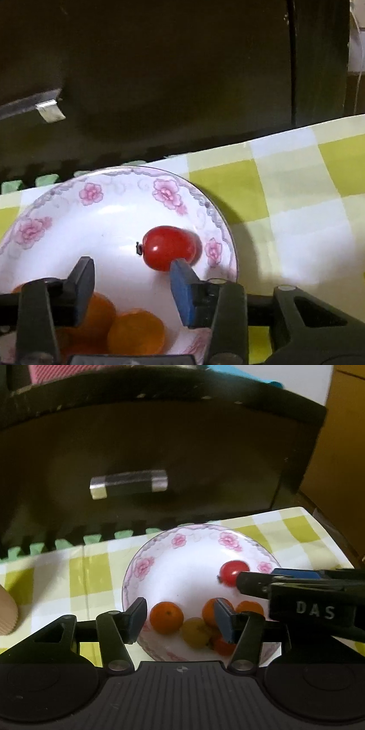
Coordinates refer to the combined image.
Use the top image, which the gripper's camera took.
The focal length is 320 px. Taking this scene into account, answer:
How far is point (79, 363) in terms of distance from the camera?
5.2cm

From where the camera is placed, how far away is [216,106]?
9.94 inches

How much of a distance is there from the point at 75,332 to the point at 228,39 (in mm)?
218

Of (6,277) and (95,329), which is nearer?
(95,329)

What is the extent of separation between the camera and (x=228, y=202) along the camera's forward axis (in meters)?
0.242

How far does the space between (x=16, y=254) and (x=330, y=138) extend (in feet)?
0.898

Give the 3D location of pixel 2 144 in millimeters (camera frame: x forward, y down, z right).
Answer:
(276, -39, -173)

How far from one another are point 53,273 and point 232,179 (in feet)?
0.516

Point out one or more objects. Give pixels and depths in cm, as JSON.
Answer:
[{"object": "yellow-and-white checked cloth", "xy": [322, 202], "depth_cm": 22.1}, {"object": "red cherry tomato", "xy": [169, 247], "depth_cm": 19.9}, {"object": "metal pull handle", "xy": [19, 111], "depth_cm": 23.1}, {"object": "dark wooden cabinet", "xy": [128, 64], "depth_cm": 22.4}]

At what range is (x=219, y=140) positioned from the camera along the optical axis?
0.278m

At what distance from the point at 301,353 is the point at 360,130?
0.243m

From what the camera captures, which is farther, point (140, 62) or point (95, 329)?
point (140, 62)

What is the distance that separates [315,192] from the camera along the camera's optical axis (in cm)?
22.8

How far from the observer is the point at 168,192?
9.11 inches

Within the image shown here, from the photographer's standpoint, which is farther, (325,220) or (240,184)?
(240,184)

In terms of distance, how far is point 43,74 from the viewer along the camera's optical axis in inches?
8.87

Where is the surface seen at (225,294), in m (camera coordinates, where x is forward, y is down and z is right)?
(0.089, 0.032, 0.013)

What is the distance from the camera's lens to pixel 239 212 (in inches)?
9.22
